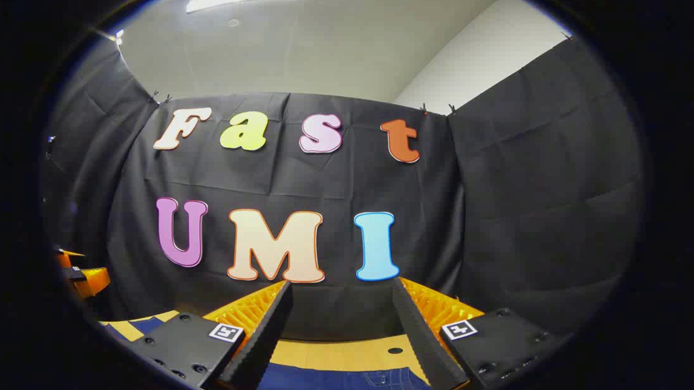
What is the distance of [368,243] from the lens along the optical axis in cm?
75.2

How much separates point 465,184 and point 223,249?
1204 mm

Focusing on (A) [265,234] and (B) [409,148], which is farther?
(B) [409,148]

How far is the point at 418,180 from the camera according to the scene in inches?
36.47

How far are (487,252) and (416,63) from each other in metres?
2.58

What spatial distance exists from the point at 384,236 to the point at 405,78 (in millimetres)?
2604

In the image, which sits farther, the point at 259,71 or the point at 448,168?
the point at 259,71

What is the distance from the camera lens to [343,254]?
2.371ft

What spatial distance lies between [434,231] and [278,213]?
66.9cm

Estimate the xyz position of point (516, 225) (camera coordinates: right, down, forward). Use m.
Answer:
(0.728, 0.152, 0.625)

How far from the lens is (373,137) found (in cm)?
98.1

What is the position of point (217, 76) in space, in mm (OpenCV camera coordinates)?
(-1718, -1777, 1796)

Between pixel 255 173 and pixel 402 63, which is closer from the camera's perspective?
pixel 255 173

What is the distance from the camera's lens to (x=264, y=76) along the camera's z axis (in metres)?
2.04

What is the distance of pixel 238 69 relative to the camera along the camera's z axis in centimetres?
180.1

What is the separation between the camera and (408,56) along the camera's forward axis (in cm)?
185.8

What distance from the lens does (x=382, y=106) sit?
3.601 feet
